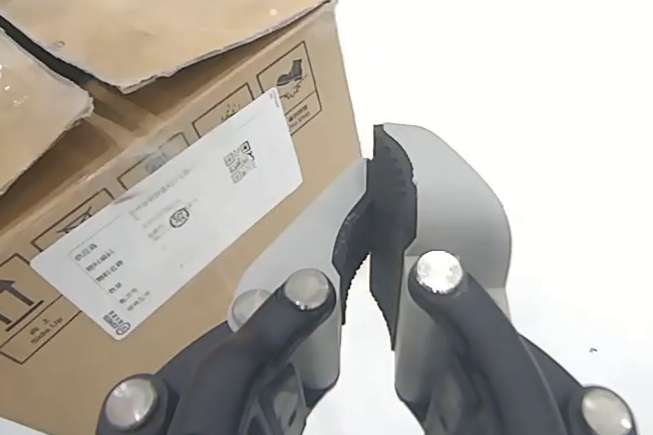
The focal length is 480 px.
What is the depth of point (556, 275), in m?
0.311
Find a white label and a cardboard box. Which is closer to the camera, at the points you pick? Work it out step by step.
White label: pixel (119, 267), depth ≈ 21.8 cm
Cardboard box: pixel (17, 237), depth ≈ 17.5 cm
Depths: 17.5 < 21.8
Closer to the camera: cardboard box
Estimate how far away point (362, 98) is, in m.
0.438
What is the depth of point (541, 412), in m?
0.067
